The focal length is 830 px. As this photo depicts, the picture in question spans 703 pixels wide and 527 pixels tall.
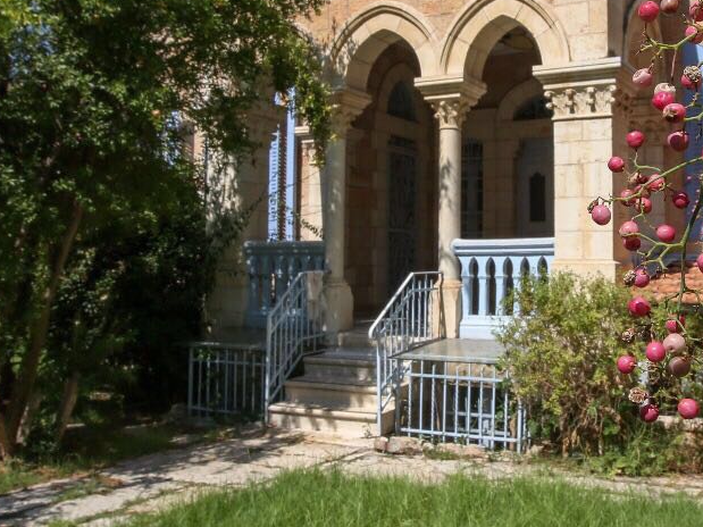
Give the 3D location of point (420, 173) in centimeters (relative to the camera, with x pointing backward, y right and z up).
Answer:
(-1209, 104, 132)

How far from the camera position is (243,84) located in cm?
772

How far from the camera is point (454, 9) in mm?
8218

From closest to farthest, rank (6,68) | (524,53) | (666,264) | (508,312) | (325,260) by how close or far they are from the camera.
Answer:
(666,264) → (6,68) → (508,312) → (325,260) → (524,53)

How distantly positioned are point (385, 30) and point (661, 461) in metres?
5.21

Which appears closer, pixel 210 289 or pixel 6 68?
pixel 6 68

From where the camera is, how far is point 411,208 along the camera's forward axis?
12.0m

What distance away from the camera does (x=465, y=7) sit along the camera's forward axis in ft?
26.6

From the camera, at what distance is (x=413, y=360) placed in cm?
755

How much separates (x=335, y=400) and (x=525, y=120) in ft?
18.0

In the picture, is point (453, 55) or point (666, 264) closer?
point (666, 264)

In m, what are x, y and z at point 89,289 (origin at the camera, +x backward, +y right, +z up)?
(-8.39, -2.29, -0.18)

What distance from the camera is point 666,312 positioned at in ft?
5.18

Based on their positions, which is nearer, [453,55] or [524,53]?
[453,55]

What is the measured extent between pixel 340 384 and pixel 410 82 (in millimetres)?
5290

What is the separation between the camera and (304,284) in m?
8.95

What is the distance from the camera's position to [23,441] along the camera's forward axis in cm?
728

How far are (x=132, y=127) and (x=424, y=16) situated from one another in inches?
141

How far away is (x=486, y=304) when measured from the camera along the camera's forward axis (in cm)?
833

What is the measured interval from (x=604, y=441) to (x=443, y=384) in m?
1.53

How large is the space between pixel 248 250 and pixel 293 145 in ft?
4.67

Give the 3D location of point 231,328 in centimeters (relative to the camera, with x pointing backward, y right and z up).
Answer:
(-963, -121, -66)

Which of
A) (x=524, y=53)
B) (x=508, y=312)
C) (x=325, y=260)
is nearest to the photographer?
(x=508, y=312)
